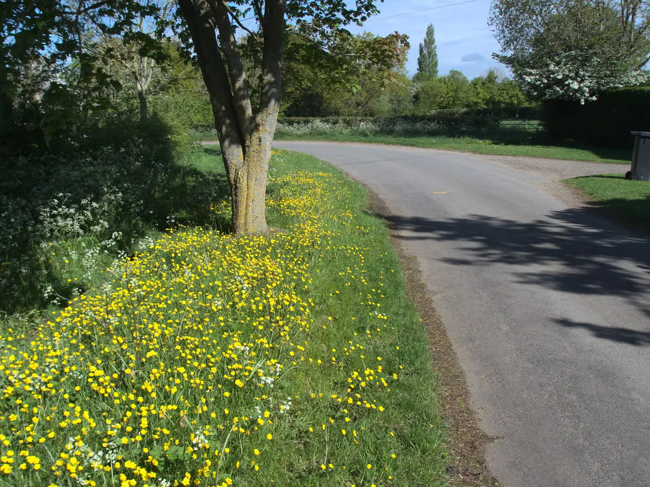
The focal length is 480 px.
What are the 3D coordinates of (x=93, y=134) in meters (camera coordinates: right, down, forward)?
(-5.51, -2.59, 11.45)

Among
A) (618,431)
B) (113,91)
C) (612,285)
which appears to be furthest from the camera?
(113,91)

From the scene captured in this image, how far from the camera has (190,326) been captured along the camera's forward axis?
4.37m

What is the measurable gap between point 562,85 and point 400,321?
2273 cm

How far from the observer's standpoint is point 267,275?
18.4 feet

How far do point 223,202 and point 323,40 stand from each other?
380cm

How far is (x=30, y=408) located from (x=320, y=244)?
4609 mm

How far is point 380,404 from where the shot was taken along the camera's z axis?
3.76 metres

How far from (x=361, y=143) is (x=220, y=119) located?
22.7 metres

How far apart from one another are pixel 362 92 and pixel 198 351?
151ft

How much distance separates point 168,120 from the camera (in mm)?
14461

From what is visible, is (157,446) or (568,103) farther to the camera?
(568,103)

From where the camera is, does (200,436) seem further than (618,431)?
No

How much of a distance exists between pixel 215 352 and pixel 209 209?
6.00m

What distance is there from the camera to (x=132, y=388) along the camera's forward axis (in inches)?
140

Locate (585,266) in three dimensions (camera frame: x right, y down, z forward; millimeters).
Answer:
(3756, 337, 6949)

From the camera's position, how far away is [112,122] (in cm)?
1233

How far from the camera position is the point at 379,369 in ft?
13.3

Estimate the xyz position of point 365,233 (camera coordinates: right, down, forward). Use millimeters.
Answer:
(718, -186, 8633)

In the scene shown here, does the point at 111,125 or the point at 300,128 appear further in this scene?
the point at 300,128

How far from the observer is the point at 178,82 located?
17016mm

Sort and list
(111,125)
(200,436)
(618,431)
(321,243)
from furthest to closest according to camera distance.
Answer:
(111,125), (321,243), (618,431), (200,436)

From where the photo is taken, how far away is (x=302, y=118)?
41969 mm
